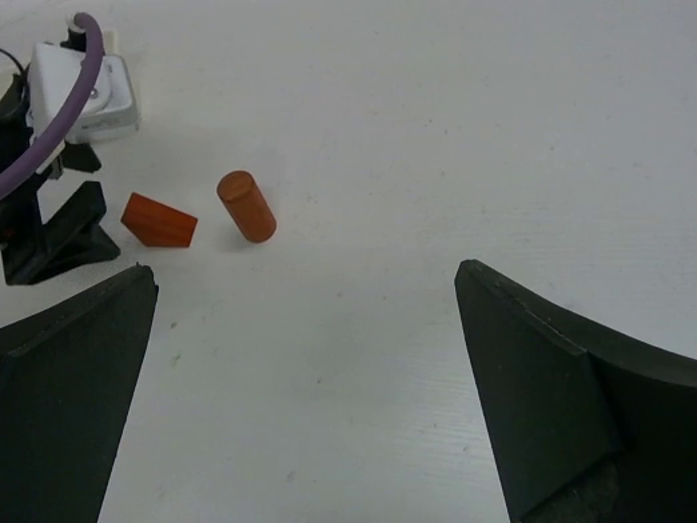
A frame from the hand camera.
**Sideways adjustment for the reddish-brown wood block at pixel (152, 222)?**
13.1cm left, approximately.

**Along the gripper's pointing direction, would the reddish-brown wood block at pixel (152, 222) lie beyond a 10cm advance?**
yes

